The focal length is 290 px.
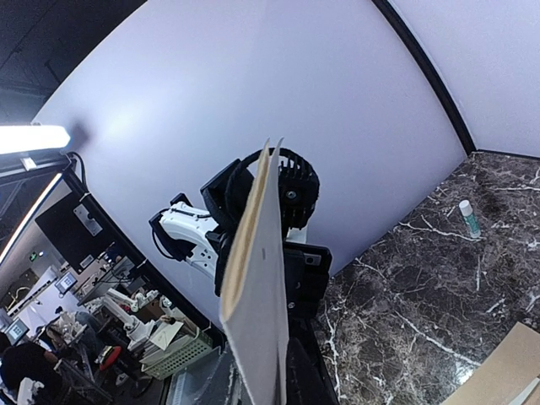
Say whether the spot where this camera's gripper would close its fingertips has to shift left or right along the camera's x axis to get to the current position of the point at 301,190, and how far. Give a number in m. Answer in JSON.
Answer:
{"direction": "right", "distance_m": 0.028}

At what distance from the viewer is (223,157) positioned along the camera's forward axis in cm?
73.1

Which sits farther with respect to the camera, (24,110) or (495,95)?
(24,110)

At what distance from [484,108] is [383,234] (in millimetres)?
480

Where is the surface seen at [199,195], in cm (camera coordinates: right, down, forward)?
(-16.5, -2.0, 74.8)

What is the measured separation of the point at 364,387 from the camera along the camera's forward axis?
67 millimetres

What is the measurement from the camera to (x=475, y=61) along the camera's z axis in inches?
20.80

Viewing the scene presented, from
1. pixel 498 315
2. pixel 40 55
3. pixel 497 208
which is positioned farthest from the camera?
pixel 40 55

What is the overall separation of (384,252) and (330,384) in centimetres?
36.6

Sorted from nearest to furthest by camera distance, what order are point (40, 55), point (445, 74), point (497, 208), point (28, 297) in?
point (497, 208), point (445, 74), point (40, 55), point (28, 297)

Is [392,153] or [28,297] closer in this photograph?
[392,153]

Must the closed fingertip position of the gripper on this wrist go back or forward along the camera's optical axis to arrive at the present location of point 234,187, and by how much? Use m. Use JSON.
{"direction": "forward", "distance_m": 0.214}

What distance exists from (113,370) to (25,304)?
1.428m

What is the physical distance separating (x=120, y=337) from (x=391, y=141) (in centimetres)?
343.5

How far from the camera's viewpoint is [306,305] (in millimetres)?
242

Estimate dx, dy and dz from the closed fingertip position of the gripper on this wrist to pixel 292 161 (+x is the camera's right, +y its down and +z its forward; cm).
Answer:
(2.2, -8.3, 12.1)

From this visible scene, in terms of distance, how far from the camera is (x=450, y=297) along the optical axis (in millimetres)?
441

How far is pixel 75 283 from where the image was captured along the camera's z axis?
3.403 m

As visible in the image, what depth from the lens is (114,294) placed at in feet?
3.859

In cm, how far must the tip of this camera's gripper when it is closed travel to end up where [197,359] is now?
89.4

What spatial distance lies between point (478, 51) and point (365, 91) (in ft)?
1.095

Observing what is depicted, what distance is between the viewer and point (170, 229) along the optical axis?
1.700ft

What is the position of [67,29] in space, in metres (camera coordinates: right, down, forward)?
(-2.146, -1.912, 2.295)

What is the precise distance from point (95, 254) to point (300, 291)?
2.708 ft

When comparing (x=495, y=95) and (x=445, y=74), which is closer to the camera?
(x=495, y=95)

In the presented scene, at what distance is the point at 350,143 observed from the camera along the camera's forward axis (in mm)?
742

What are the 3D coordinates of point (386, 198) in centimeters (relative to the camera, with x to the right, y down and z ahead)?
(35.4, -1.3, 77.8)
